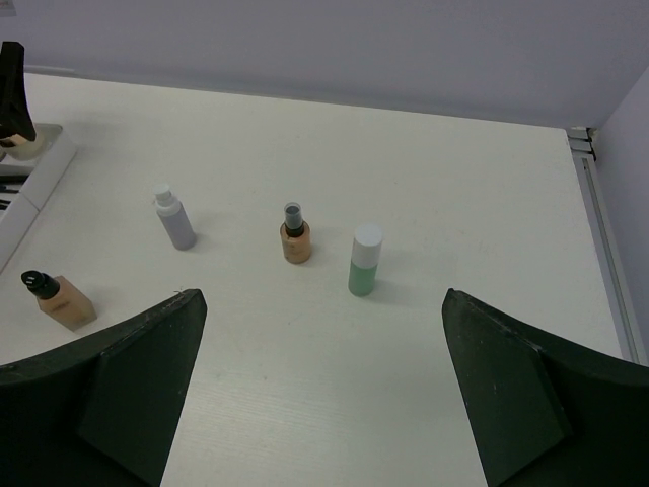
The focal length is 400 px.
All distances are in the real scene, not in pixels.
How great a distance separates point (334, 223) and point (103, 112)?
0.456 meters

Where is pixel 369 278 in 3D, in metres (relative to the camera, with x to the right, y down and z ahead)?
(0.055, 0.041, 0.456)

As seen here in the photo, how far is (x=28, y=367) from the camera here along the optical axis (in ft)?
0.247

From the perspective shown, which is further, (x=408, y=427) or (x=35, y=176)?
(x=35, y=176)

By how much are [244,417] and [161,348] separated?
1.133 ft

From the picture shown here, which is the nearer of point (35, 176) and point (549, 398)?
point (549, 398)

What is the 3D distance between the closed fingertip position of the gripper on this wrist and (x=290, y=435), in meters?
0.316

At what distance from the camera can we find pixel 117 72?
762 millimetres

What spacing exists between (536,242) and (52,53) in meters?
0.904

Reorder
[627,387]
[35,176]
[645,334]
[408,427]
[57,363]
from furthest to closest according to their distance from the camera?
[35,176] > [645,334] > [408,427] > [57,363] > [627,387]

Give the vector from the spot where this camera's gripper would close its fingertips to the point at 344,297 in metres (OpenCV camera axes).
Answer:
(0.029, 0.048, 0.344)

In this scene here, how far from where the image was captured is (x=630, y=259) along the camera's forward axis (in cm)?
54.6

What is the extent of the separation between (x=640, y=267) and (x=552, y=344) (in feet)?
1.901

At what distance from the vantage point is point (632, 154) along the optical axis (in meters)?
0.582

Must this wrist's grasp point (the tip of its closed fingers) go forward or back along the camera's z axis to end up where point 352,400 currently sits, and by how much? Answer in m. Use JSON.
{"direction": "forward", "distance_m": 0.279}

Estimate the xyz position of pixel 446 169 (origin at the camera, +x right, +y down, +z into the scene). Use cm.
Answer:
(19.1, -10.9, 60.6)

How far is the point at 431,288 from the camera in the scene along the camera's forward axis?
0.499 metres

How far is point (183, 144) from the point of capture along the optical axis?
0.637 metres

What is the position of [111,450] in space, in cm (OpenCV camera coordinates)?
(-4.6, 4.5, 8.6)

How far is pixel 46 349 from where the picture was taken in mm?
457

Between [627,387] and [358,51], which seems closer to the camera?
[627,387]

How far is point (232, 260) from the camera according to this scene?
52.1 centimetres

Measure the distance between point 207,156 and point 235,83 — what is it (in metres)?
0.197

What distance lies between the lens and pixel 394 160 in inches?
24.30

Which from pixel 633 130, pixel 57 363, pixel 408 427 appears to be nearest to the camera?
pixel 57 363

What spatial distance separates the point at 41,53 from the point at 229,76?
0.375 meters

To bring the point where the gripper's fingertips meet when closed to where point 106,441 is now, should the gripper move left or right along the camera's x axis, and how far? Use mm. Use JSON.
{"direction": "left", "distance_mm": 46}
